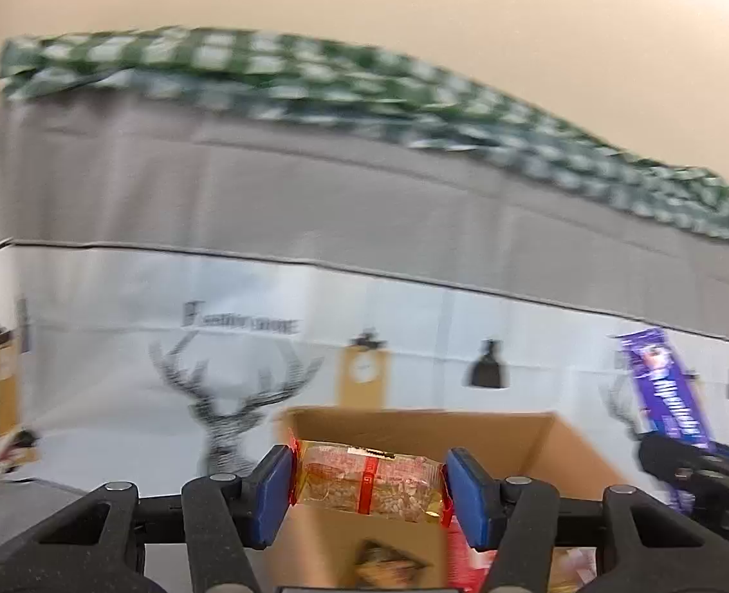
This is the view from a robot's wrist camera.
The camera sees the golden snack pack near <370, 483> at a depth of 13 cm.
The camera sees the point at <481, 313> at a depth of 61 cm.
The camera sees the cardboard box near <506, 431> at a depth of 44 cm.
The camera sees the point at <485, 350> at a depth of 61 cm.
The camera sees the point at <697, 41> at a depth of 81 cm.
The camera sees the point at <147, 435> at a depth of 46 cm.
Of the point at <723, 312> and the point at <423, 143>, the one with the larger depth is the point at <723, 312>.
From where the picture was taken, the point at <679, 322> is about 72 cm away.
